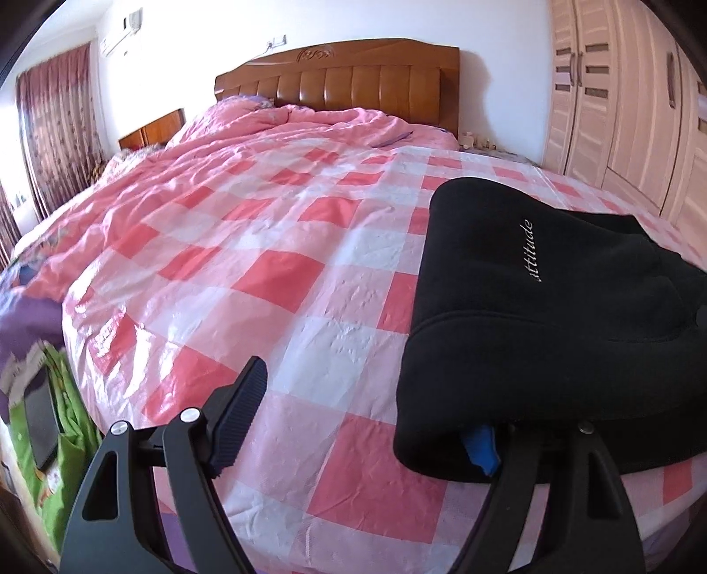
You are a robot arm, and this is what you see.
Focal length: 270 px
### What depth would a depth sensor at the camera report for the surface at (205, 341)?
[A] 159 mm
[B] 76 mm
A

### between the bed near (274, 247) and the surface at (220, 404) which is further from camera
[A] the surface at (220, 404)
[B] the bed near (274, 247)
B

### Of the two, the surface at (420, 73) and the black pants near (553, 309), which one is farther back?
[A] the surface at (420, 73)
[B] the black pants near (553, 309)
A

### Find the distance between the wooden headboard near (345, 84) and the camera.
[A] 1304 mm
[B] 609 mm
A

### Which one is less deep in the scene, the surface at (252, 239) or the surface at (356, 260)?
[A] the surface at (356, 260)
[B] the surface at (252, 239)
A

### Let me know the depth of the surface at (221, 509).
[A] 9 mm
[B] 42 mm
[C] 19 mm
B

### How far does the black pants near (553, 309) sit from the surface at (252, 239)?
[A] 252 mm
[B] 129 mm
A

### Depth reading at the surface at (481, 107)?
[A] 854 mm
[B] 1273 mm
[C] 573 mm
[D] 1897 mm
B

